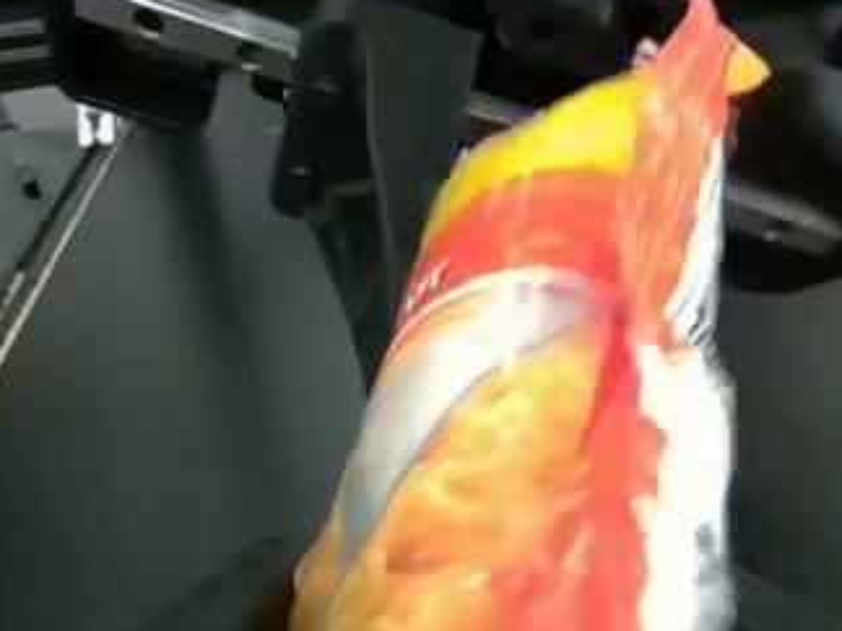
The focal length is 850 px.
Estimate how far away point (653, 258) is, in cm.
8.7
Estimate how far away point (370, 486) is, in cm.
8.8
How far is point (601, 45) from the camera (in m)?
0.167
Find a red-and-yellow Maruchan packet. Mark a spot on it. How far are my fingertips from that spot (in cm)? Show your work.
Where the fingertips would meet: pixel (486, 585), depth ~ 10.9 cm
Red-and-yellow Maruchan packet: pixel (515, 603), depth ~ 7.3 cm
Ahead = object depth - fingertip depth = 7.3 - 10.9 = -3.6 cm
Right of the fingertips ~ -0.1 cm
Down from the fingertips ~ -0.5 cm
Distance = sqrt(ahead**2 + right**2 + down**2) = sqrt((-3.6)**2 + (-0.1)**2 + (-0.5)**2) = 3.6 cm
